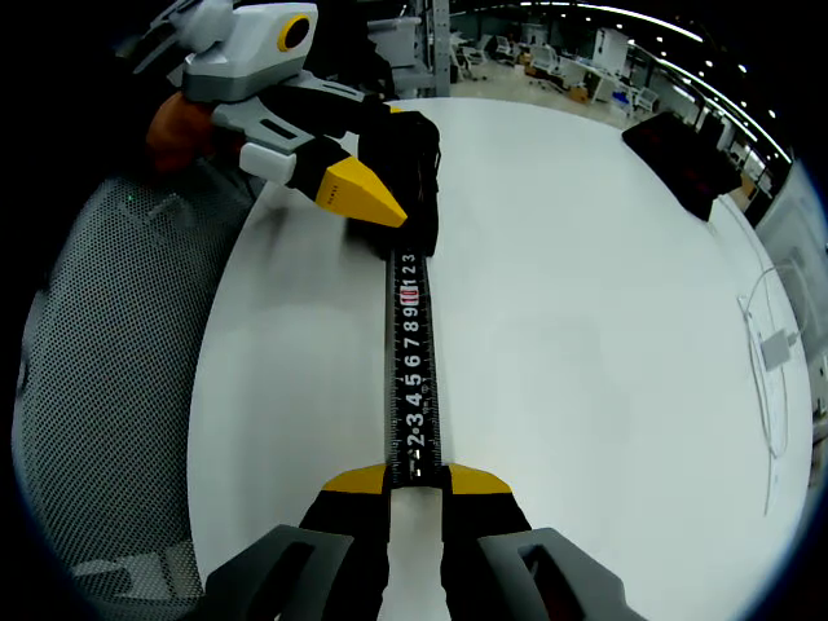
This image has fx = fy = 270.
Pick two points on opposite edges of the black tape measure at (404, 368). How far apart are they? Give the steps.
Real span ≈ 2.2 cm
Edge pixels: (388, 368), (435, 368)
Apparent span = 435 − 388 = 47 px
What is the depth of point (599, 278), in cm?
16.2
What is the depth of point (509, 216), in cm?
18.9
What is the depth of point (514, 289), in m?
0.162
